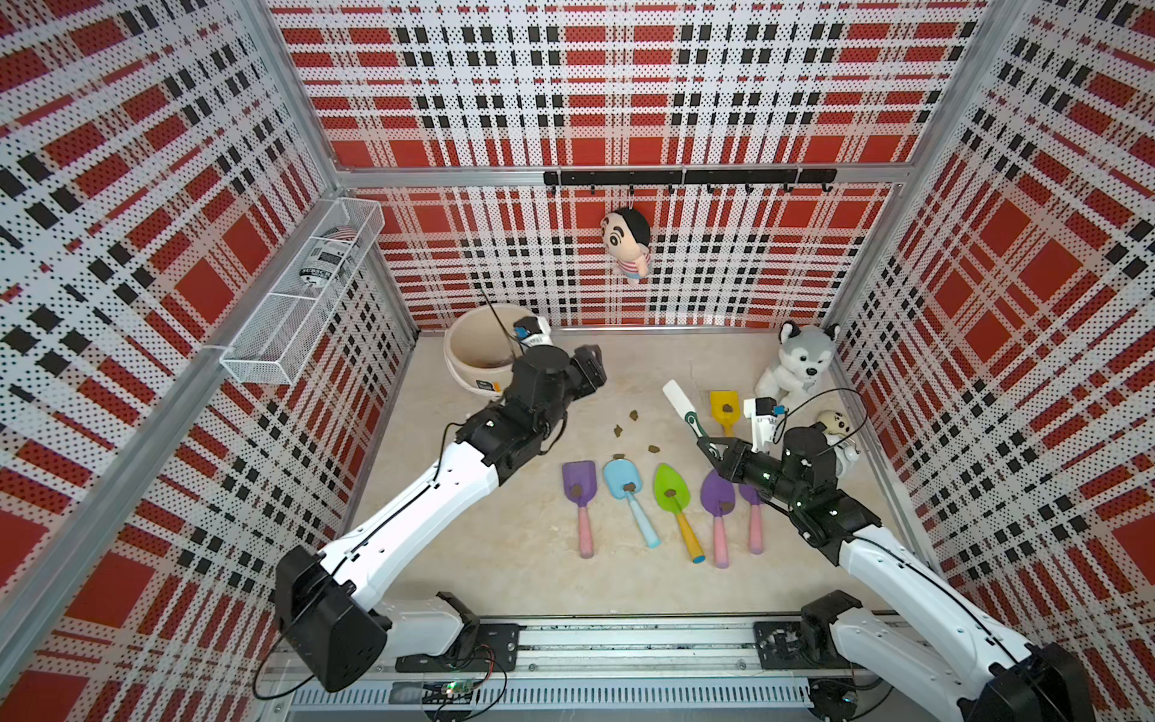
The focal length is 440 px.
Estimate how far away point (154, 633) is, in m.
0.556
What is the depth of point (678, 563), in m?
0.843
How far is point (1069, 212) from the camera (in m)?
0.631
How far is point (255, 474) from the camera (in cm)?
72.1
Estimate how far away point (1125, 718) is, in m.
0.571
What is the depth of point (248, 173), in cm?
71.4
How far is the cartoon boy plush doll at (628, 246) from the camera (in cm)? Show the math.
Endpoints: (623, 209), (632, 284)
Physical size ≈ 17.0 cm
Apparent size = √((632 - 623)² + (284 - 209)²) = 76 px
Distance from the camera = focal length × physical size / apparent size = 440 × 17.0 / 76 = 98.4 cm
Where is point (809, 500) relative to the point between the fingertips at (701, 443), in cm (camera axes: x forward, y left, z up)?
-17.7, -11.1, -5.0
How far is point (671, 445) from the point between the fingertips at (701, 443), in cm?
21.9
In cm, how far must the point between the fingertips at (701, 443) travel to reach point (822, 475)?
22.7
